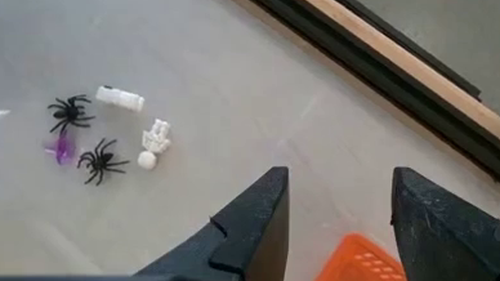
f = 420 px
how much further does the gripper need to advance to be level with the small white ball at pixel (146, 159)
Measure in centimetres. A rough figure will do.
17 cm in the pointing direction.
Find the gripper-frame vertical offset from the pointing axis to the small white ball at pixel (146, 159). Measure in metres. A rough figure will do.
In the gripper's frame, the vertical correction needed to align with the small white ball at pixel (146, 159) is 0.07 m down.
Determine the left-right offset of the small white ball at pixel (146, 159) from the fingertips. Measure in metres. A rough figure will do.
Roughly 0.13 m to the left for the small white ball at pixel (146, 159).
